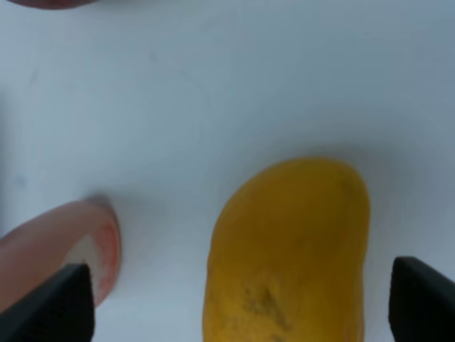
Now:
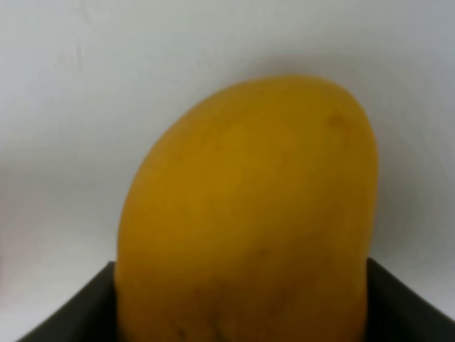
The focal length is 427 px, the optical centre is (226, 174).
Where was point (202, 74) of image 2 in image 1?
[273, 153]
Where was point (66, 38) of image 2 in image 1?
[190, 122]
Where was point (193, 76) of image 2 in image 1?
[267, 154]
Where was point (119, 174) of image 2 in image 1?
[208, 212]
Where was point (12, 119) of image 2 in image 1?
[145, 168]
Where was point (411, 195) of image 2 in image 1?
[409, 250]
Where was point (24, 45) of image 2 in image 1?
[163, 124]
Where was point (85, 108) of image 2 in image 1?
[194, 167]
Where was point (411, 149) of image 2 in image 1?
[410, 218]
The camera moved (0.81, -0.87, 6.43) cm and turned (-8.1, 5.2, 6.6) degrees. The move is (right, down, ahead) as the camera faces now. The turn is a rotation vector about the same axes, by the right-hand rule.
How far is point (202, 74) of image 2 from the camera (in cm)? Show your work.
Match in image 1: (273, 153)
Lens distortion: small
Corrected for the turn = (273, 153) rotated by (8.1, -5.2, -6.6) degrees = (228, 89)
Disparity in x = 228 - 202 = 26 px
Pixels from centre = 228 - 226 = 2 px
Depth = (focal length * move right - pixels from centre * move ahead) / disparity = (427 * 0.81 - 2 * 6.43) / 26 = (345.87 - 12.86) / 26 = 333.01 / 26 = 12.8 cm
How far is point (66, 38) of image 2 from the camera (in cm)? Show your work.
Match in image 1: (190, 122)
Lens distortion: small
Corrected for the turn = (190, 122) rotated by (8.1, -5.2, -6.6) degrees = (139, 65)
Disparity in x = 139 - 66 = 73 px
Pixels from centre = 139 - 226 = -87 px
Depth = (focal length * move right - pixels from centre * move ahead) / disparity = (427 * 0.81 - (-87) * 6.43) / 73 = (345.87 - (-559.41)) / 73 = 905.28 / 73 = 12.4 cm
